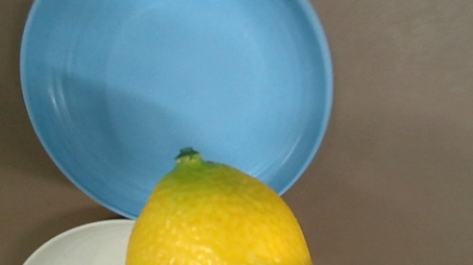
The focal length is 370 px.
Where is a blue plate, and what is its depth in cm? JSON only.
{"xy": [170, 40], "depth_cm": 23.6}
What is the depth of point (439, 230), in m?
0.31
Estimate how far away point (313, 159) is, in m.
0.28
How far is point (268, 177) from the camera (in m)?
0.26
